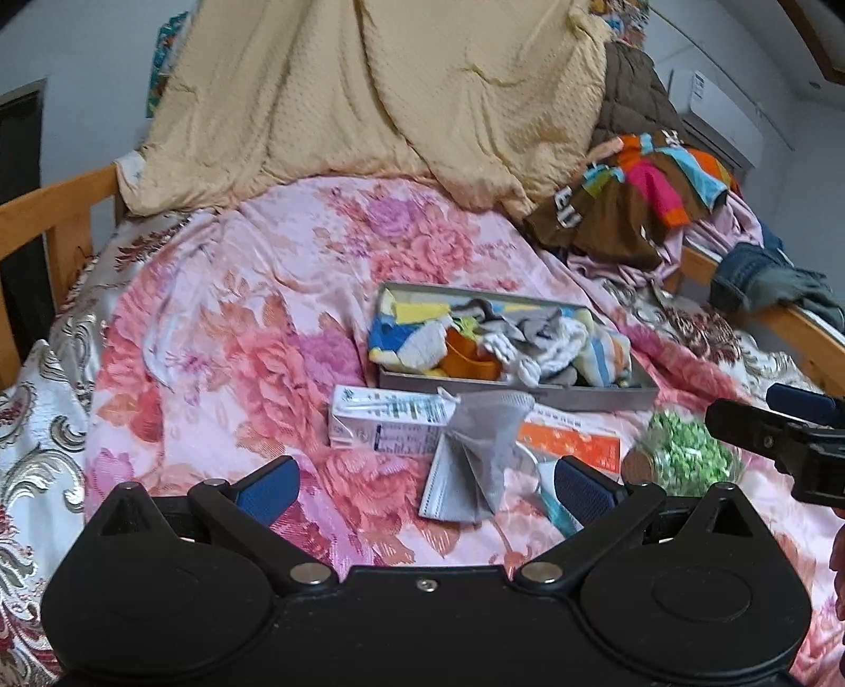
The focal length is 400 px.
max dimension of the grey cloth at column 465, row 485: 9 centimeters.
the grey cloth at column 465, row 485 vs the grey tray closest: The grey cloth.
